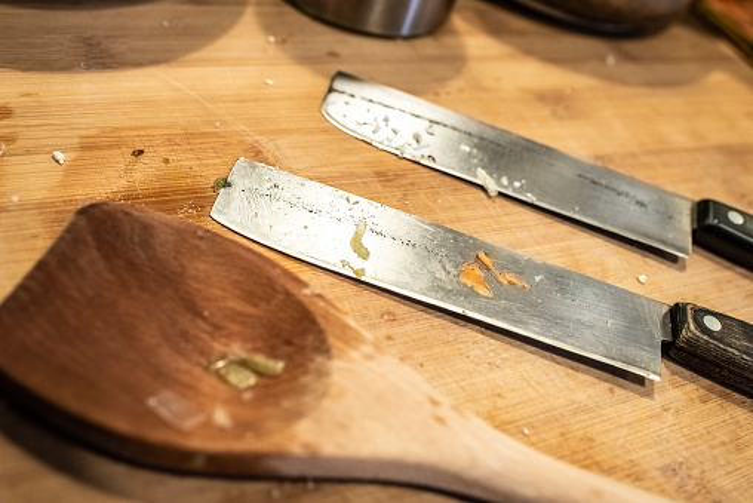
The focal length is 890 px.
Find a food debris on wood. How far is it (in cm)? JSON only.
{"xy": [245, 368], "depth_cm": 26.6}
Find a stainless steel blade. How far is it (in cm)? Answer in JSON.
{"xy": [443, 266], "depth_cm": 30.4}
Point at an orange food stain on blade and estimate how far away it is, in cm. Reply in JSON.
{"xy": [478, 275], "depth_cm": 30.6}
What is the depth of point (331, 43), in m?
0.385
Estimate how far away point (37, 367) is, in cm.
24.3
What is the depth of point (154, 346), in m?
0.259
